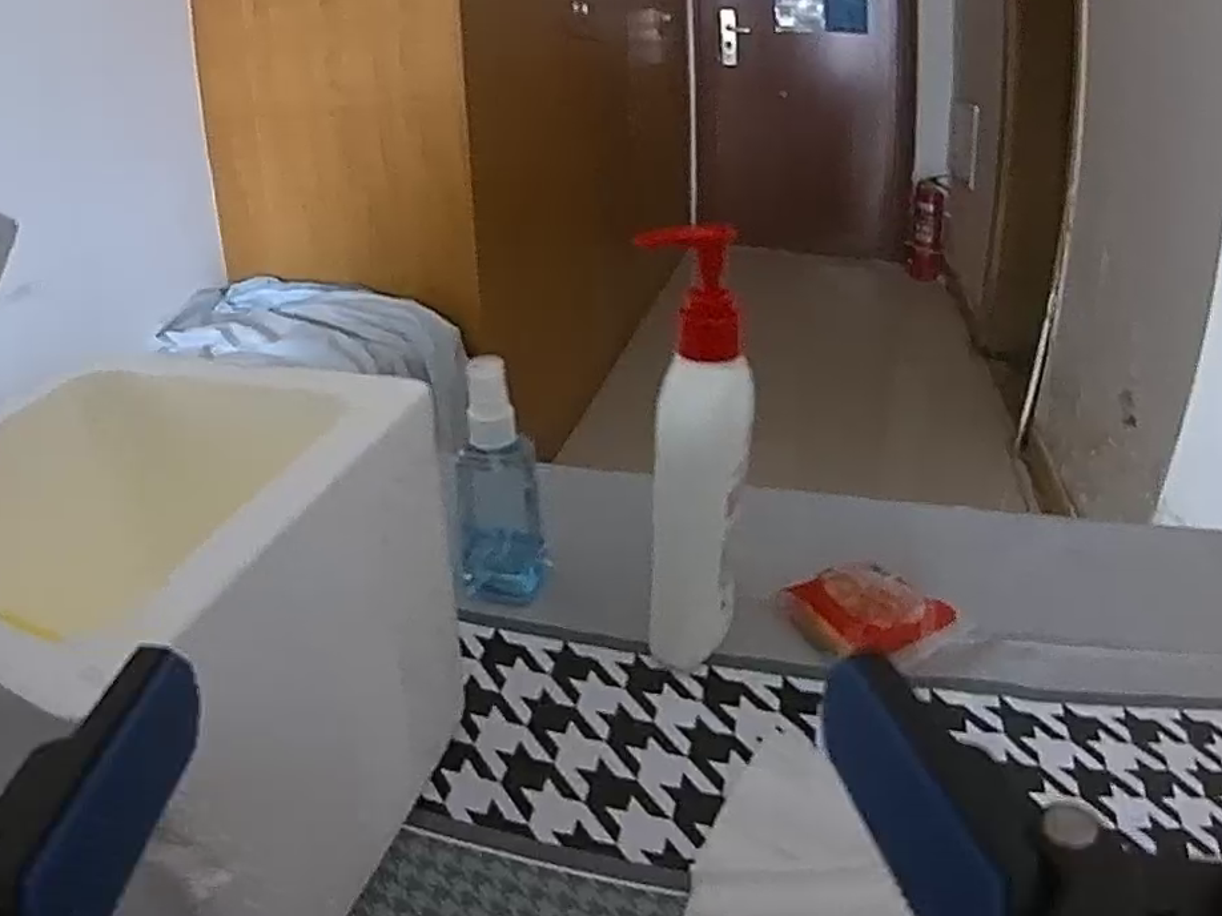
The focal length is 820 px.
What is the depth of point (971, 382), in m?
2.295
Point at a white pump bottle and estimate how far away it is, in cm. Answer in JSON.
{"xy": [698, 482], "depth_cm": 32.5}
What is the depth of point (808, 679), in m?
0.352
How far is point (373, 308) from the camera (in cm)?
148.1
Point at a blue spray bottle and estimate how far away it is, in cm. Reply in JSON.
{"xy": [498, 502], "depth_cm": 40.4}
